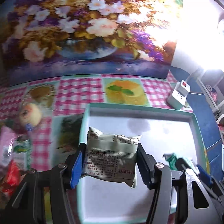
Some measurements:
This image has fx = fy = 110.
> In this picture, how far from the camera is the point at column 186, row 100 (inches)? Round it. Tell me briefly.
I'd say 12 inches.
> Distance from the grey-white snack packet near column 110, row 156 to the large flower painting near column 84, row 34 (inches)? Round it. Tell me briefly.
11 inches
> From where this photo was taken, how far away is the point at column 122, row 63 (inches)? Round it. Tell me briefly.
12 inches.
> How far is the point at column 24, row 96 located from the point at column 30, row 73 (inches)? Round it. Tell me briefly.
Straight line: 3 inches.
> Can you tell me which is farther away, the large flower painting near column 84, row 34 or the grey-white snack packet near column 110, row 156? Tell me briefly.
It would be the large flower painting.
> what is distance of the point at column 93, row 154 to the camera
Use inches. Round it. Tell me briefly.
Maybe 4 inches.
> Is the point at column 131, row 144 in front of the point at column 24, row 96, as seen from the camera?
Yes
